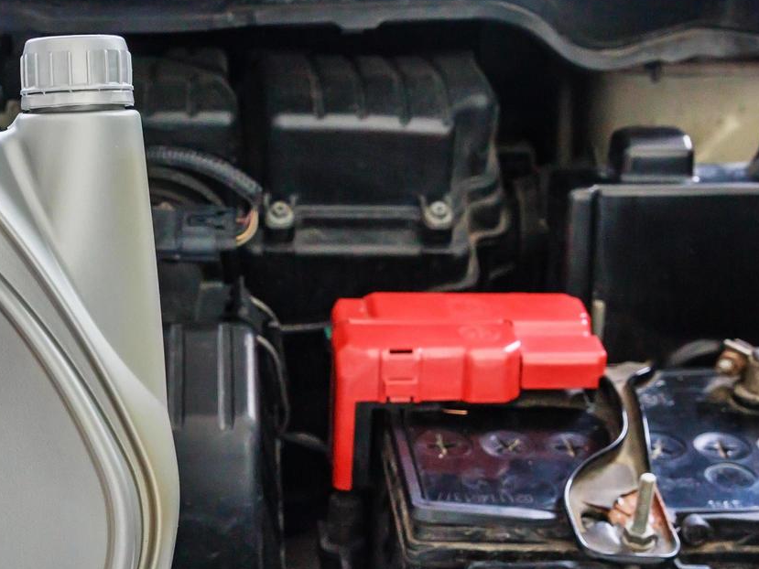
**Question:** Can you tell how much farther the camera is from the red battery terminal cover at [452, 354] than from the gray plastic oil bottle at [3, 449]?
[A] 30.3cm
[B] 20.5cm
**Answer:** [B]

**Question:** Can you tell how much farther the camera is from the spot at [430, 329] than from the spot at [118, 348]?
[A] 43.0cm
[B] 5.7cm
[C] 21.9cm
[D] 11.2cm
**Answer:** [C]

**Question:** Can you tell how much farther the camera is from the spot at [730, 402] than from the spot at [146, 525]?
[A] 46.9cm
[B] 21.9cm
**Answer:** [B]

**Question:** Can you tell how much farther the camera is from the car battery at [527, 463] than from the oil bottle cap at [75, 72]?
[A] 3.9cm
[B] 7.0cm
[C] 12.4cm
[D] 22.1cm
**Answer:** [D]

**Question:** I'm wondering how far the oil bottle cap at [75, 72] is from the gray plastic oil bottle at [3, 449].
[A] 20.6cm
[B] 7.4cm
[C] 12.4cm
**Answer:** [C]

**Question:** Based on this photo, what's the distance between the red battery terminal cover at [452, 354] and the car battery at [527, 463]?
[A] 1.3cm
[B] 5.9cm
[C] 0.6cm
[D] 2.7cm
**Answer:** [B]

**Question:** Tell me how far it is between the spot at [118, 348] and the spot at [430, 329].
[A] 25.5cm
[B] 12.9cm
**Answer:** [A]

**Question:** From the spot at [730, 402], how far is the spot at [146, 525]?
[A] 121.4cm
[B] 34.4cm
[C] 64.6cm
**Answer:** [B]

